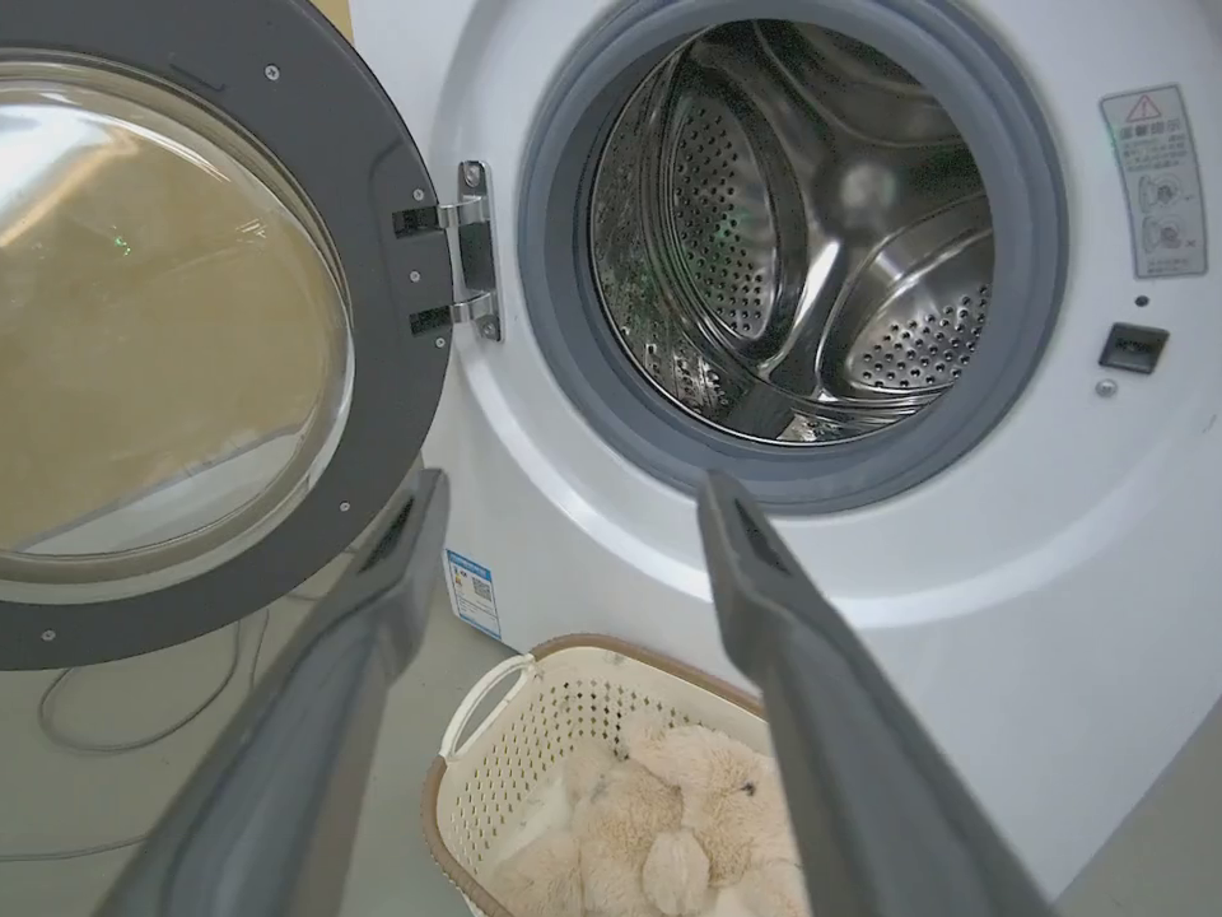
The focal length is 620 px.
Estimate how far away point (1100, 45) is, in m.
0.248
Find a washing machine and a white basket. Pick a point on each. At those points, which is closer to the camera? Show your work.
Washing machine: at (904, 256), depth ~ 66.0 cm
White basket: at (588, 679), depth ~ 59.7 cm
Compare the depths: 59.7 < 66.0
Closer to the camera: white basket
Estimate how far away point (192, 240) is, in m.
0.341
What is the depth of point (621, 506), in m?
0.543
